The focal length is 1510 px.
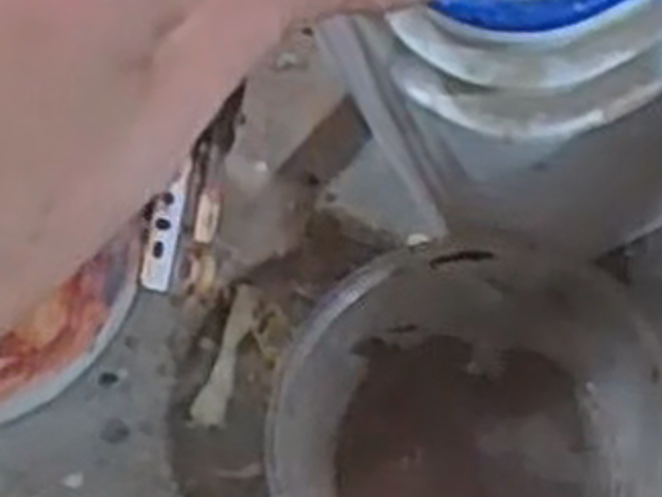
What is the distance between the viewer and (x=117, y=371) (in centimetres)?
59.5

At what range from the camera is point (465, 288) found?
57.0 cm

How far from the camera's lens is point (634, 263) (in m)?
0.594

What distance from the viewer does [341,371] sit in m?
0.561

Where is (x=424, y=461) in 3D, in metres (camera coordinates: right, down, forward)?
(0.035, 0.079, 0.561)

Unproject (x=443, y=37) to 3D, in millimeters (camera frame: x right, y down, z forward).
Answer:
(32, -59, 425)

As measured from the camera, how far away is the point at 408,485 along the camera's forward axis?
0.557 m

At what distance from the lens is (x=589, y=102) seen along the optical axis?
0.441 meters

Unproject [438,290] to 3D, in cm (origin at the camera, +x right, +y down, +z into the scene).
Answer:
(4.1, 1.6, 56.8)

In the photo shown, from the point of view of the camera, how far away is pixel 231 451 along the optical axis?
0.575m

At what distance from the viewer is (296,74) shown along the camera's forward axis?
0.658 m

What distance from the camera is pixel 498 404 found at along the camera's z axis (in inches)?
22.46
